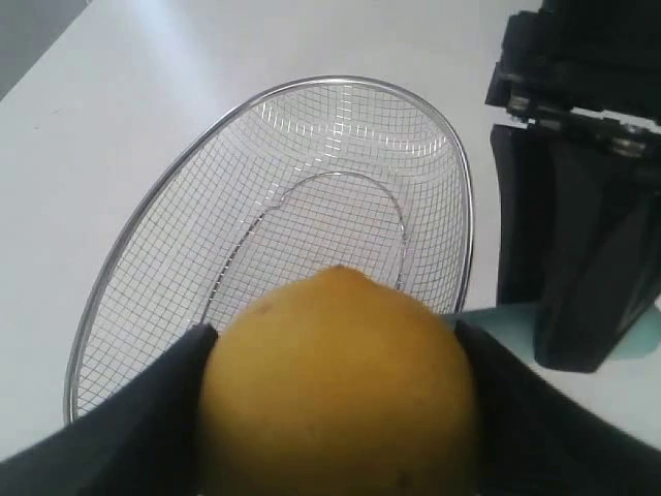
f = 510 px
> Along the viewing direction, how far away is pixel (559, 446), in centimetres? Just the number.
7.0
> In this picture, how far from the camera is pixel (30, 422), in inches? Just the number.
13.7
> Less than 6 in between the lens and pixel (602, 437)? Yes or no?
yes
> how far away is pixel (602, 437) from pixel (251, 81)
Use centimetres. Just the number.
45.1
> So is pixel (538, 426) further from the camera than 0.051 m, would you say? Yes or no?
yes
